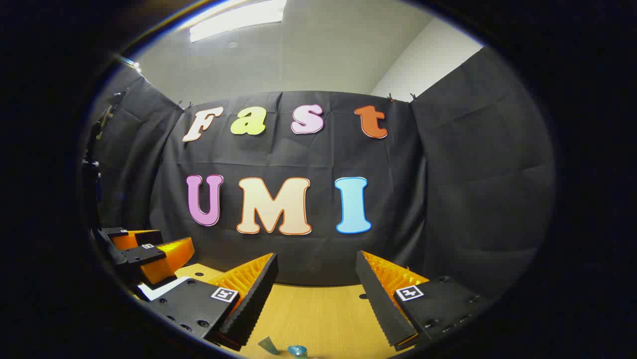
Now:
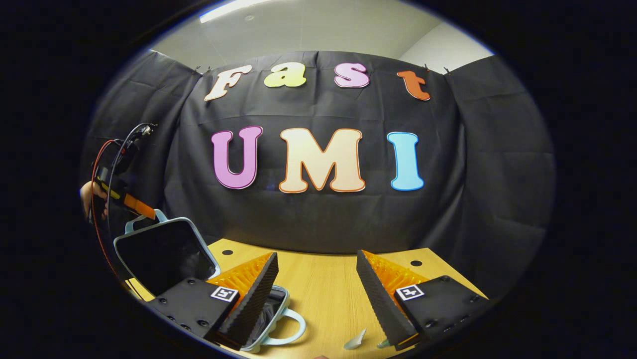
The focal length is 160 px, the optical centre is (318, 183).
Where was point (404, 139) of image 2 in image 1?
[352, 185]
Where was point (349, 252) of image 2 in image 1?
[302, 284]
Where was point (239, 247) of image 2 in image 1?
[208, 270]
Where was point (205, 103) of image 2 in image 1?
[183, 143]
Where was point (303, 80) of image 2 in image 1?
[263, 127]
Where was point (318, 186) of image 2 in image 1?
[269, 229]
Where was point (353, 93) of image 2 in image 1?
[306, 139]
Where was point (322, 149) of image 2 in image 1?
[273, 198]
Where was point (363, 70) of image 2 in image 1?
[319, 112]
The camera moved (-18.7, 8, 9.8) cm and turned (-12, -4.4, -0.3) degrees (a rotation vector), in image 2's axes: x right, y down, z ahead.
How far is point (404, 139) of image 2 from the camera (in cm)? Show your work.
In image 1: (352, 185)
Lens distortion: too large to triangulate
Depth by eye ≈ 68.0 cm
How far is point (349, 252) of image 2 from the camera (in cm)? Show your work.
In image 1: (302, 284)
Lens distortion: too large to triangulate
Depth by eye ≈ 69.6 cm
